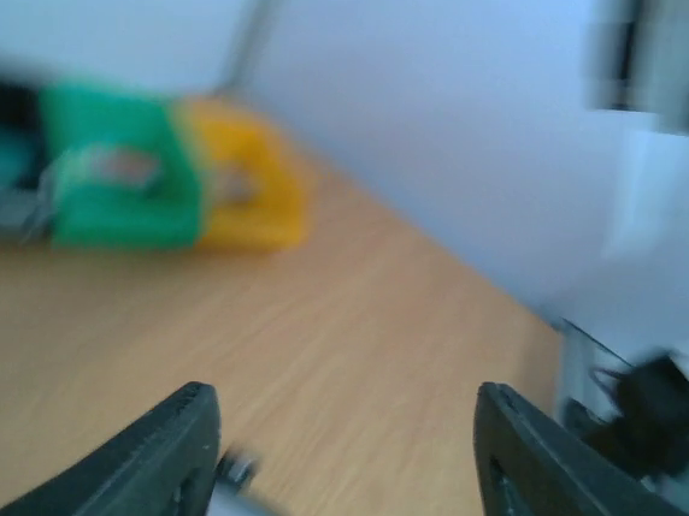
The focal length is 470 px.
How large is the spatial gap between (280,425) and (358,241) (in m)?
0.324

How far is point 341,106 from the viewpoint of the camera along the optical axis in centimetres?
80.7

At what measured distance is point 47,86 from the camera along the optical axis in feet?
1.467

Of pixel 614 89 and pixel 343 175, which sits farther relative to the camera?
pixel 343 175

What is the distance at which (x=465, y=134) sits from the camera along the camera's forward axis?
0.730 metres

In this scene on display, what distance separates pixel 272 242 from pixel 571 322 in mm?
519

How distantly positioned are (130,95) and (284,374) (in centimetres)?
33.2

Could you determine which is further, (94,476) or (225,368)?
(225,368)

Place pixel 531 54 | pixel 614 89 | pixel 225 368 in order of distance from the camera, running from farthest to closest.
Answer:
1. pixel 531 54
2. pixel 225 368
3. pixel 614 89

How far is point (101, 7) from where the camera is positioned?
56.9cm

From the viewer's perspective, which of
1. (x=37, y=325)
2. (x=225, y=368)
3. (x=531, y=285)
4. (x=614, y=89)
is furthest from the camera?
(x=531, y=285)

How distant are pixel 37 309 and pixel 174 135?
0.233 m

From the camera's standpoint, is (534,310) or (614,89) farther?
(534,310)

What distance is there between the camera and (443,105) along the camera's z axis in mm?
730

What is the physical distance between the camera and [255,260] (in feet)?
1.678

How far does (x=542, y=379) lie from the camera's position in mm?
606

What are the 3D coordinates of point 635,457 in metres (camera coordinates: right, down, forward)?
(0.273, 0.188, 0.445)

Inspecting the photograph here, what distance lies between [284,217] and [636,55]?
389 mm

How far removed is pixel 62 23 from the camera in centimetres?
54.1

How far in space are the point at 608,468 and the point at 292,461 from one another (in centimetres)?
32.4

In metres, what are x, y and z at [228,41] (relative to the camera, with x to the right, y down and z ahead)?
(-0.202, -0.378, 0.805)

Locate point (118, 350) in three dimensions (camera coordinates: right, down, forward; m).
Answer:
(-0.170, 0.070, 0.354)

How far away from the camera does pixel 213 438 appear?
9.5 centimetres
